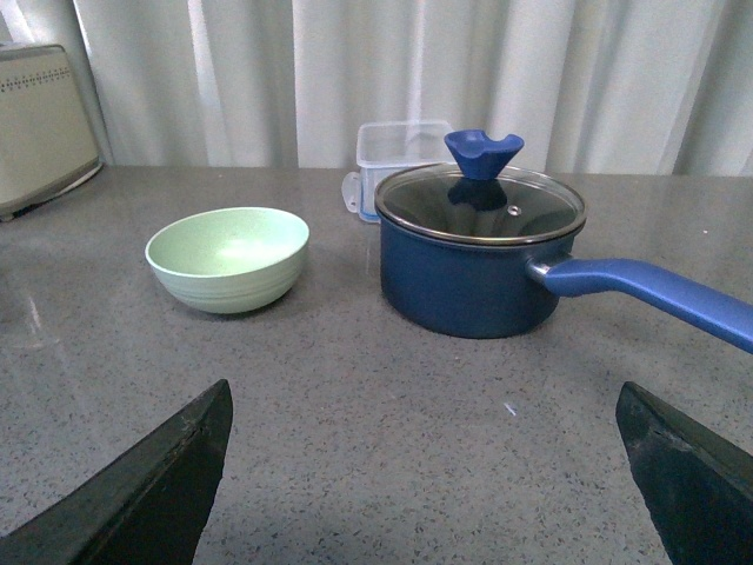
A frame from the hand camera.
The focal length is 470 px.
Suppose the photo fades out column by column, beginning on the left. Is the long blue handle near (x=720, y=314) gone before the middle of the picture?
no
After mirroring the image top-to-bottom, on which side of the gripper, left or right, would the long blue handle near (x=720, y=314) sit?
right
Someone sees this photo directly on a screen. Which half, left or right, should they look at to find the part of the green bowl near (x=231, y=259)?
left
Suppose a half-photo thumbnail must exclude the part of the green bowl near (x=231, y=259). Which half, left or right, should it show?
right
